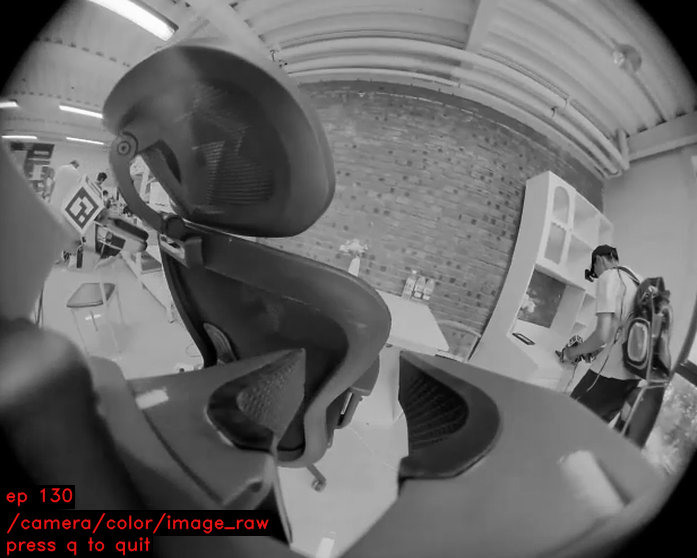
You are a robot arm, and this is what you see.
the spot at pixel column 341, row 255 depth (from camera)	53.9 inches.
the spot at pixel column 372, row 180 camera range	46.9 inches.
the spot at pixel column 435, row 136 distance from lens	39.4 inches.
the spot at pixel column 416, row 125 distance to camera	39.8 inches.
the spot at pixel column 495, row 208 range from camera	39.9 inches.
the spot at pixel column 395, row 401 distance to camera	43.4 inches.
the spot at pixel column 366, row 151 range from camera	45.2 inches.
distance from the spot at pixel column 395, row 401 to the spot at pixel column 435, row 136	80.7 inches.
